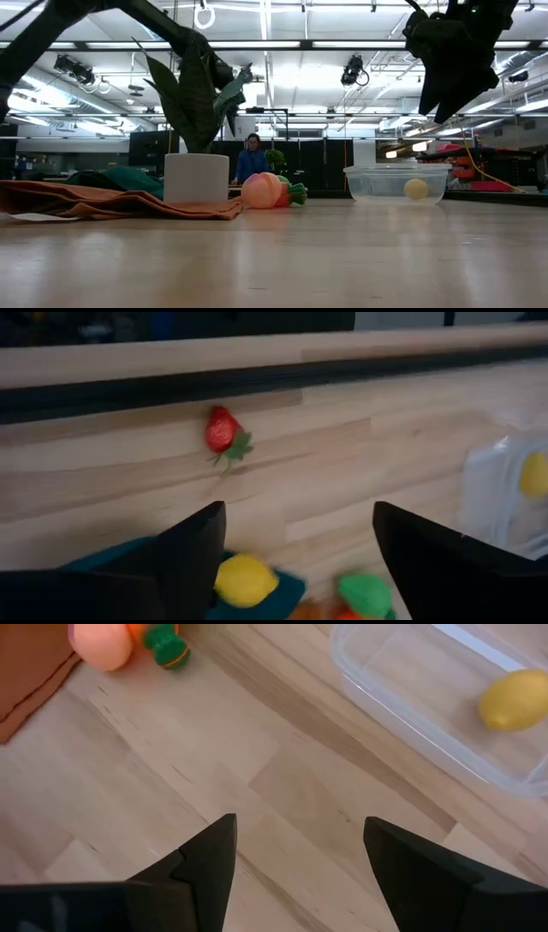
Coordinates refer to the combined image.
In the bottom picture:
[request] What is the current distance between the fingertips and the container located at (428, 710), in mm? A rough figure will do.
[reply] 201 mm
